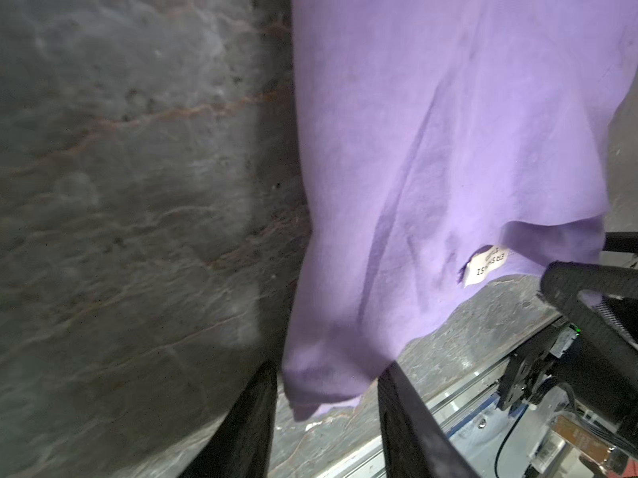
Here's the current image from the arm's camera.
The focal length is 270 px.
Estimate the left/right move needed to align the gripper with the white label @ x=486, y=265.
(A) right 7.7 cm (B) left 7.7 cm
(A)
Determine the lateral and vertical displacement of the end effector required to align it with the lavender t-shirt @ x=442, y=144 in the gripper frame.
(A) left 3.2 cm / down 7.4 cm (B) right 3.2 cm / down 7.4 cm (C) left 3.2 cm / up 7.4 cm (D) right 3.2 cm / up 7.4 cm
(D)
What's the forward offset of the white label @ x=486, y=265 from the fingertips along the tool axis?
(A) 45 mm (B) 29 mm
(A)
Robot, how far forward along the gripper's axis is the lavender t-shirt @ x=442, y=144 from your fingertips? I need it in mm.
13 mm
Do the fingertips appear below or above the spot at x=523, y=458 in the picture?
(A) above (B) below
(A)
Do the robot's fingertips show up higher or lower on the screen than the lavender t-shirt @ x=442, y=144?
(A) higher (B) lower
(B)
